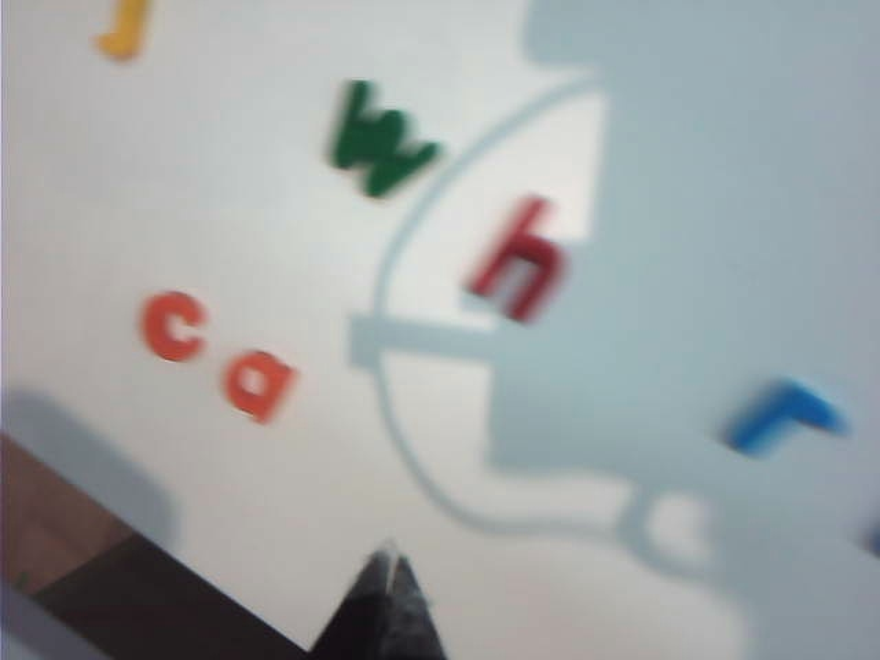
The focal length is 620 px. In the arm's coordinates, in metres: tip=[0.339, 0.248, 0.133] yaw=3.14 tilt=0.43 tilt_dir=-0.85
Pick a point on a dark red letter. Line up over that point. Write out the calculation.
Dark red letter: pixel (520, 244)
Spot straight below the gripper: (516, 385)
Gap right in the picture ~ 0.000 m
Gap up in the picture ~ 0.042 m
Picture right, in the arm's axes = (cos(yaw), sin(yaw)) = (cos(3.14), sin(3.14)) = (-1.000, 0.002)
Picture up, in the arm's axes = (-sin(yaw), cos(yaw)) = (-0.002, -1.000)
Move = gap right * picture right + gap up * picture up = 0.000 * (-1.000, 0.002) + 0.042 * (-0.002, -1.000) = (0.000, -0.042) m
Goal = tip + move = (0.339, 0.248) + (0.000, -0.042) = (0.339, 0.206) m
Distance to move = sqrt(0.000**2 + (-0.042)**2) = 0.042 m
Lined up to begin with (within 0.02 m)? 0.042 >= 0.02, so no
